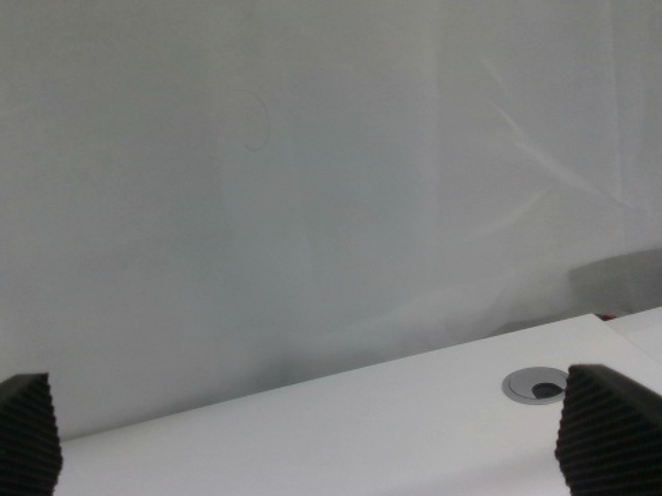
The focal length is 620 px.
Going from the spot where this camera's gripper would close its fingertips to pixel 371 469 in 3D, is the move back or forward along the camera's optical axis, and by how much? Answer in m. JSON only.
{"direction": "forward", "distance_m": 0.352}

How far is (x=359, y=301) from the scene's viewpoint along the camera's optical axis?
637mm

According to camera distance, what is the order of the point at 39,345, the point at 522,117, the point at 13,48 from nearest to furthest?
the point at 13,48, the point at 39,345, the point at 522,117

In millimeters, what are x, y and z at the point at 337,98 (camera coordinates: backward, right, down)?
(-574, 5, -137)

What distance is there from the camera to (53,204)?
1.761 ft

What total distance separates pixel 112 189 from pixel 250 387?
0.796ft

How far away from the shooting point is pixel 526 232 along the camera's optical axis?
668mm

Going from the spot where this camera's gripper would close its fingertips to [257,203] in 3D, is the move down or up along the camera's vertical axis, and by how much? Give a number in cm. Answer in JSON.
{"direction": "up", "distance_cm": 7.5}

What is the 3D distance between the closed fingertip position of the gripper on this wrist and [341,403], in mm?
463

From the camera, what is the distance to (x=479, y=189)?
641mm

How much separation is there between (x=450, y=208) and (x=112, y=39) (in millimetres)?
354

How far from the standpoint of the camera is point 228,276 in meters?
0.594

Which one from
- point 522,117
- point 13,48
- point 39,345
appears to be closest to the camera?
point 13,48

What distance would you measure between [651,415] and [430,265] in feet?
1.814

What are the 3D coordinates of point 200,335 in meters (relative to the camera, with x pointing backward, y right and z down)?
(-0.604, -0.128, 0.086)

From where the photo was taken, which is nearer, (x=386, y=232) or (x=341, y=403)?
(x=341, y=403)

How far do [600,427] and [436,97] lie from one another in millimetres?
525

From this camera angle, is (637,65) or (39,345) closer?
(39,345)

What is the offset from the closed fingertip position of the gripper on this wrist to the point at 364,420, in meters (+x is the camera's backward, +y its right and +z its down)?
(-0.415, 0.031, 0.114)

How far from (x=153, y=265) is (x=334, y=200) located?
182 millimetres

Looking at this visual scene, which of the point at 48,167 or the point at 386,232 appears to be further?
the point at 386,232

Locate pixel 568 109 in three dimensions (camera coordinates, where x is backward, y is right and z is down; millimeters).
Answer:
(-644, 235, -137)

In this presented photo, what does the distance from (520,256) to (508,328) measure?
8.0 centimetres

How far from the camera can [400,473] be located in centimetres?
46.2

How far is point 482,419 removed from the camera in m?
0.506

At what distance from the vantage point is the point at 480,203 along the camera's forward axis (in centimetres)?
64.5

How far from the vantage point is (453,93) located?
605mm
